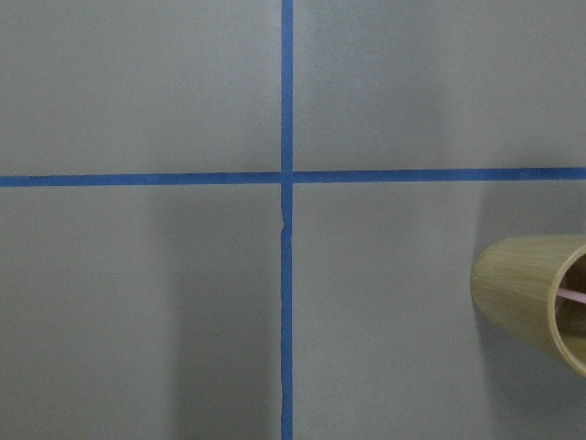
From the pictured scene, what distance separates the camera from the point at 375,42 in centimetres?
36.6

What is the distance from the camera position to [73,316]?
0.384 m

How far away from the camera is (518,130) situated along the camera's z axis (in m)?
0.356

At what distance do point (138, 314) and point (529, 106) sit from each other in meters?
0.383

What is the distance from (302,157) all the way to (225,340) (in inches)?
6.87

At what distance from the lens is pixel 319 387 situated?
366mm

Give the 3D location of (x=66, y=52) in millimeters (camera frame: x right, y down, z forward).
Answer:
(-209, -152, 388)

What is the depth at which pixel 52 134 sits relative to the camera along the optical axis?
0.388 meters

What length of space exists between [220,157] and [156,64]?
10.3 centimetres

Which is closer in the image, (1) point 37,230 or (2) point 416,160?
(2) point 416,160

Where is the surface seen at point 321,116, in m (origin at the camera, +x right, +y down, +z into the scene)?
(0.024, -0.089, 0.369)

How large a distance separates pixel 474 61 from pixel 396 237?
0.164 m

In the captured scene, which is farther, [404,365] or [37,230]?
[37,230]

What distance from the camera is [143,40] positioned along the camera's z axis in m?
0.382

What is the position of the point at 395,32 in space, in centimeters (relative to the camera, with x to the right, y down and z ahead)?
(8.7, -16.0, 36.5)

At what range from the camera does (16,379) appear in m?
0.388

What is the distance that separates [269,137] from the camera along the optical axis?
1.221 feet

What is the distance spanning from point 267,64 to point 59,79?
19.3cm

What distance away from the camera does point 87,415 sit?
0.381 meters

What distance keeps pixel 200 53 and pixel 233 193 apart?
0.129m
